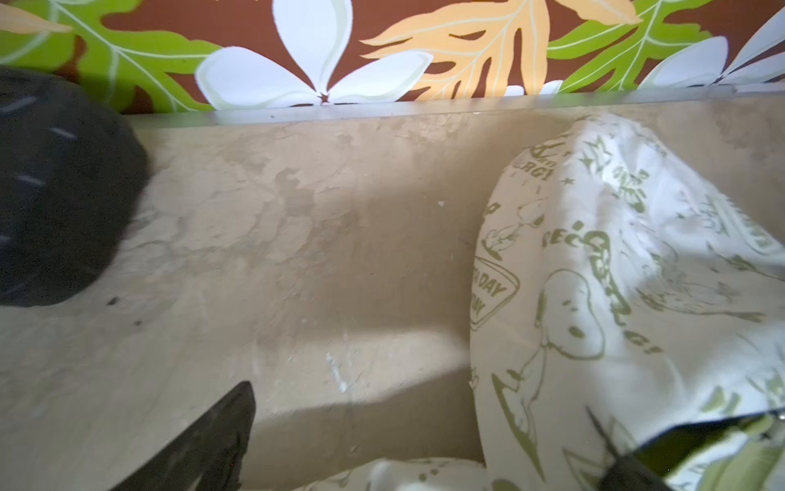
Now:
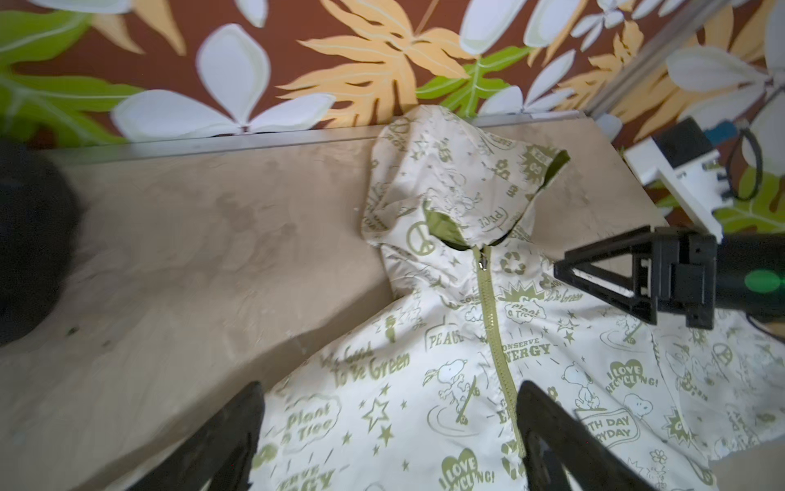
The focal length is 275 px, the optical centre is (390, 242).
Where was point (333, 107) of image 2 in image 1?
[428, 71]
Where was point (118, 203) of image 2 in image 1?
[183, 170]
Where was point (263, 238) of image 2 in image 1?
[319, 227]
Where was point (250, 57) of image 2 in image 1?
[332, 2]
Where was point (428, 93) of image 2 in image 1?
[565, 49]
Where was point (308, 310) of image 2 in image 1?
[358, 330]
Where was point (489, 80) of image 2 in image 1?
[673, 27]
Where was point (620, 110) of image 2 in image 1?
out of view
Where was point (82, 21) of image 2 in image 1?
out of view
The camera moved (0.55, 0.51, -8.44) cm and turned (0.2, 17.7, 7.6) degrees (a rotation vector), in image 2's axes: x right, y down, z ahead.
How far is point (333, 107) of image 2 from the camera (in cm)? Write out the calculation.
In image 1: (428, 71)
Lens distortion: small, but non-square pixels can throw off triangulation
Depth ≈ 36.7 cm
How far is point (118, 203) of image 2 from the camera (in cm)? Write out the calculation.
In image 1: (183, 170)
Lens distortion: small
With the camera's turn undone = (183, 170) rotated by (-0.2, -17.7, -7.6) degrees = (-10, 189)
Parallax in x = -10 - 118 = -128 px
Pixels from centre = -10 - 390 = -400 px
Depth = (focal length · move right - pixels from centre · move ahead) / parallax = (275 · 0.55 - (-400) · (-8.44)) / (-128) = (151.25 - 3376) / (-128) = -3224.75 / (-128) = 25.2 cm
